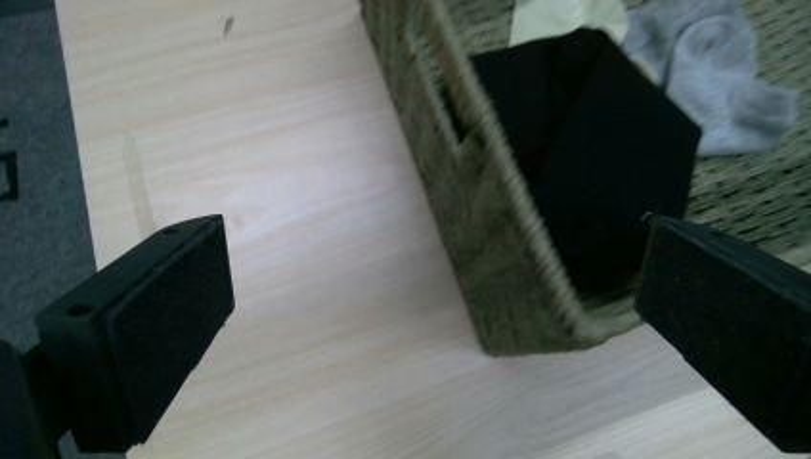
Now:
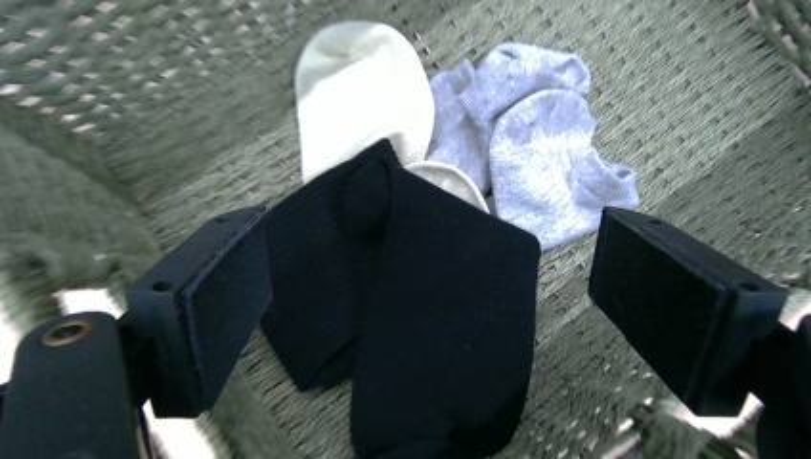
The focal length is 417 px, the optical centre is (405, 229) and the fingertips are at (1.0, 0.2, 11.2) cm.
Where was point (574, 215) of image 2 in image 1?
[729, 129]
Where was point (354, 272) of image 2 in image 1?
[552, 101]
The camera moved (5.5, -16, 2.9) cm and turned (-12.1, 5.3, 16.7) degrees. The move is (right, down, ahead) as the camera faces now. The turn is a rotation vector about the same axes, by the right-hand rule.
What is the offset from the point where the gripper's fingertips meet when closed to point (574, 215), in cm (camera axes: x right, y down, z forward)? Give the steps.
Match in image 1: (729, 129)
Lens distortion: small
With the camera's turn undone = (729, 129) rotated by (12.1, -5.3, -16.7) degrees = (644, -50)
Disparity in y = -50 − 215 = -265 px
Pixels from centre = -50 − 229 = -279 px
Depth = (focal length × move down − pixels from centre × move ahead) ÷ disparity = (417 × (-16) − (-279) × 2.9) ÷ (-265) = (-6672 − (-809.1)) ÷ (-265) = -5862.9 ÷ (-265) = 22.1 cm
Right of the camera = (x − centre x) × depth ÷ focal length = (574 − 405) × 22.1 ÷ 417 = 9.0 cm
Down from the camera = (y − centre y) × depth ÷ focal length = (215 − 229) × 22.1 ÷ 417 = -0.7 cm
Offset = (right, down, depth) − fingertips = (9.0, -0.7, 22.1) − (1.0, 0.2, 11.2) = (8.0, -0.9, 10.9) cm
Between the fingers? no
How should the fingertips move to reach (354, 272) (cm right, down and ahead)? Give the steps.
Match in image 1: (552, 101)
Lens distortion: small
With the camera's turn undone = (552, 101) rotated by (12.1, -5.3, -16.7) degrees = (464, -34)
Disparity in y = -34 − 272 = -306 px
Pixels from centre = -34 − 229 = -263 px
Depth = (focal length × move down − pixels from centre × move ahead) ÷ disparity = (417 × (-16) − (-263) × 2.9) ÷ (-306) = (-6672 − (-762.7)) ÷ (-306) = -5909.3 ÷ (-306) = 19.3 cm
Right of the camera = (x − centre x) × depth ÷ focal length = (354 − 405) × 19.3 ÷ 417 = -2.4 cm
Down from the camera = (y − centre y) × depth ÷ focal length = (272 − 229) × 19.3 ÷ 417 = 2.0 cm
Offset = (right, down, depth) − fingertips = (-2.4, 2.0, 19.3) − (1.0, 0.2, 11.2) = (-3.4, 1.8, 8.1) cm
Between the fingers? no
